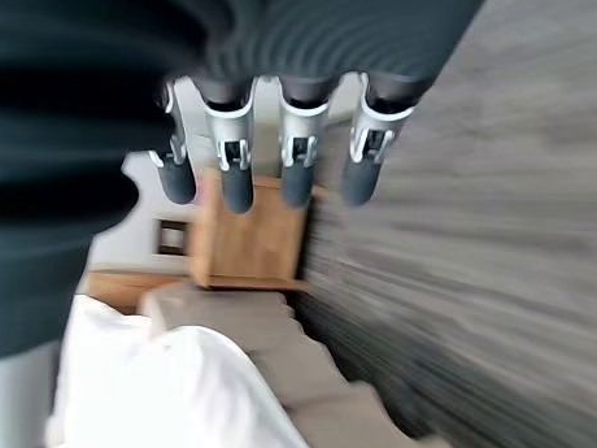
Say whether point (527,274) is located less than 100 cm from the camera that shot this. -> yes
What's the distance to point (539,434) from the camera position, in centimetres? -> I'd estimate 70.2 cm.
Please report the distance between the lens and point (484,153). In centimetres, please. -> Roughly 87.9 cm from the viewpoint.
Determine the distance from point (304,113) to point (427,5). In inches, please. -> roughly 2.6 in
